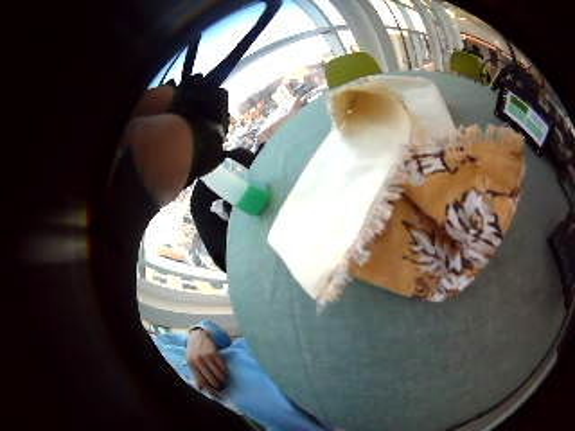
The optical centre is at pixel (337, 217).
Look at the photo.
The distance from the camera to the spot at [281, 175] comes out to 29.6 cm.
The estimated depth of the spot at [268, 223] from the camera is 25.4 cm.
The Euclidean distance from the spot at [295, 290] to the spot at [290, 124] measures 47.7 cm.
In this photo, of the spot at [450, 211] and the spot at [290, 124], the one closer to the camera is the spot at [450, 211].
The depth of the spot at [385, 291] is 12.9 cm.
Comparing the spot at [295, 290] and the spot at [270, 257], the smaller distance from the camera belongs to the spot at [295, 290].
Straight-line distance, the spot at [268, 223] to the spot at [270, 257]: 6.7 cm.
